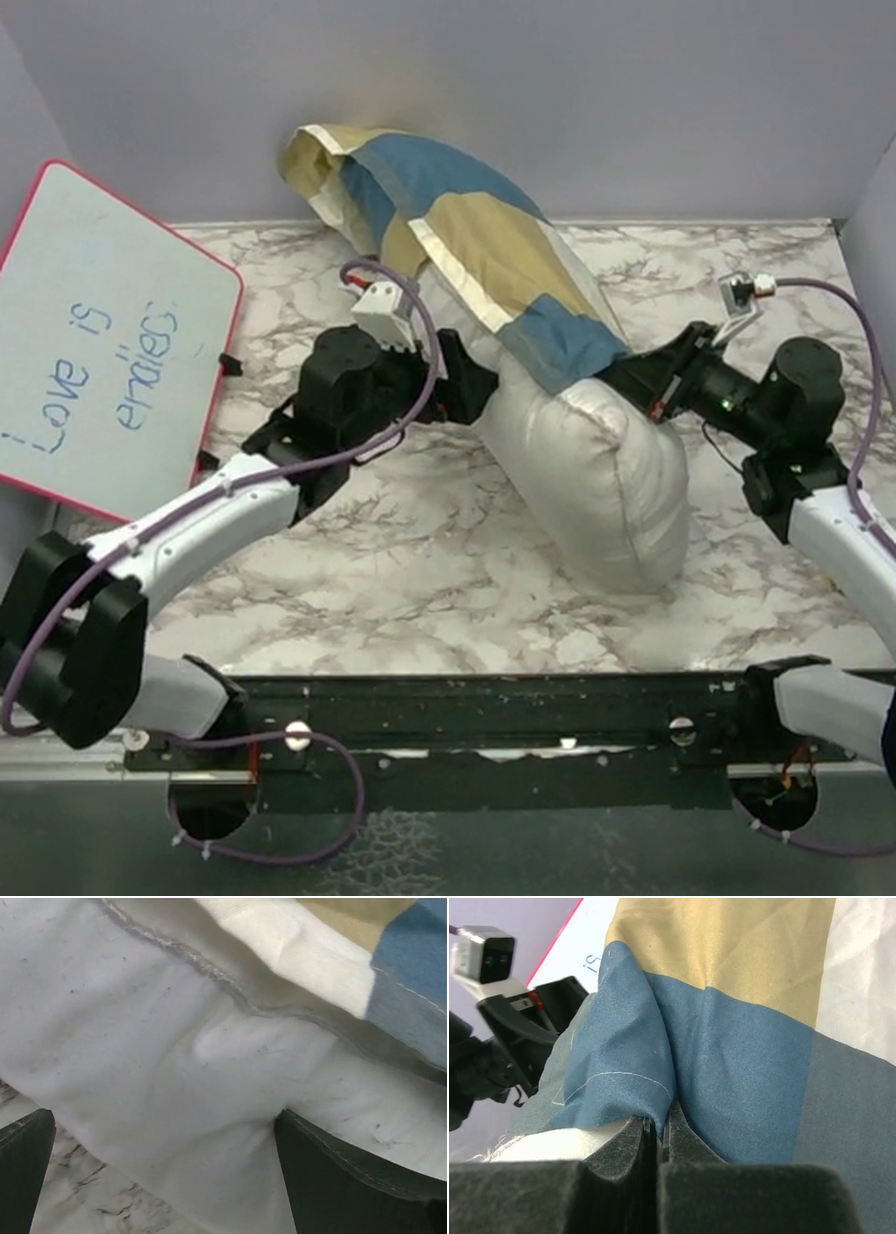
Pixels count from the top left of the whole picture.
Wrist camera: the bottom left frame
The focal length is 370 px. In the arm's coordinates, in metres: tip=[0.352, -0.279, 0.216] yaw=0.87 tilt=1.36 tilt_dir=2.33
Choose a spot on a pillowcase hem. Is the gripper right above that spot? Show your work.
Pillowcase hem: at (432, 954)
Spot straight below the gripper: (163, 1117)
Error right in the image ≈ 0.056 m
Error up in the image ≈ 0.036 m
Image right, in the arm's axes = (cos(yaw), sin(yaw)) = (cos(0.87), sin(0.87)) = (0.645, 0.764)
Image up, in the arm's axes = (-sin(yaw), cos(yaw)) = (-0.764, 0.645)
Move = error right × image right + error up × image up = 0.056 × (0.645, 0.764) + 0.036 × (-0.764, 0.645) = (0.009, 0.066) m
New position = tip + move = (0.352, -0.279) + (0.009, 0.066) = (0.361, -0.213) m
Length of the move = √(0.009² + 0.066²) = 0.067 m
Lined up (within 0.02 m)? 0.067 ≥ 0.02, so no
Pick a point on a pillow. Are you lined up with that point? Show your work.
Pillow: at (141, 1031)
Spot straight below the gripper: (163, 1117)
Error right in the image ≈ -0.019 m
Error up in the image ≈ 0.022 m
Image right, in the arm's axes = (cos(yaw), sin(yaw)) = (cos(0.87), sin(0.87)) = (0.645, 0.764)
Image up, in the arm's axes = (-sin(yaw), cos(yaw)) = (-0.764, 0.645)
Move = error right × image right + error up × image up = -0.019 × (0.645, 0.764) + 0.022 × (-0.764, 0.645) = (-0.029, 0.000) m
New position = tip + move = (0.352, -0.279) + (-0.029, 0.000) = (0.323, -0.279) m
Length of the move = √((-0.029)² + 0.000²) = 0.029 m
Lined up (within 0.02 m)? 0.029 ≥ 0.02, so no
